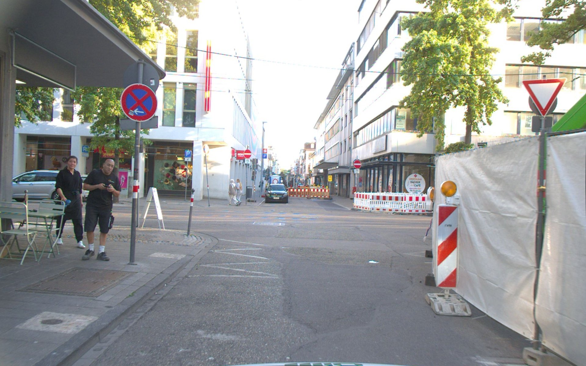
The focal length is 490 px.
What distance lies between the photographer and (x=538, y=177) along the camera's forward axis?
4510mm

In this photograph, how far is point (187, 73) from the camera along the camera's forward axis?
1301 inches

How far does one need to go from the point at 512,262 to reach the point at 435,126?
24.5 meters

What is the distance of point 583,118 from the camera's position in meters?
6.75

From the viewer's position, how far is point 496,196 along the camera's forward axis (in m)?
5.42

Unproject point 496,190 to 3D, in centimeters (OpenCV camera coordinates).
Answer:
(219, 11, 544)

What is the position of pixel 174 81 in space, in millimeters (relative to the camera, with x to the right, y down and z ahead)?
(-8212, -6255, 32789)

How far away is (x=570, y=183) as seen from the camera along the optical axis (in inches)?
155

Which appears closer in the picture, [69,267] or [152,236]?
[69,267]

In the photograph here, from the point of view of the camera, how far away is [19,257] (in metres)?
7.76

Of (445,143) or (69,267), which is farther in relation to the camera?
(445,143)

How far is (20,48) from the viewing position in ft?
26.4

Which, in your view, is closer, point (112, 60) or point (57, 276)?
point (57, 276)

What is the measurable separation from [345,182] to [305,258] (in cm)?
4824

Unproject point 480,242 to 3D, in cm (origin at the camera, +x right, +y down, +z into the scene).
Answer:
(213, 69, 574)

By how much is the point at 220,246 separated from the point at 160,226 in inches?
209

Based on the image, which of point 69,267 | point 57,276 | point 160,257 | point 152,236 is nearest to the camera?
point 57,276

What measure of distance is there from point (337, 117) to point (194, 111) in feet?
128

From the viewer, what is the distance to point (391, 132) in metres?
33.9

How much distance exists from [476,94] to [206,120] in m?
17.3

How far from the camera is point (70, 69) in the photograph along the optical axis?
392 inches

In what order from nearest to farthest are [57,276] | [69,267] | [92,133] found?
[57,276]
[69,267]
[92,133]

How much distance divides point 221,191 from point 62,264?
2845 centimetres
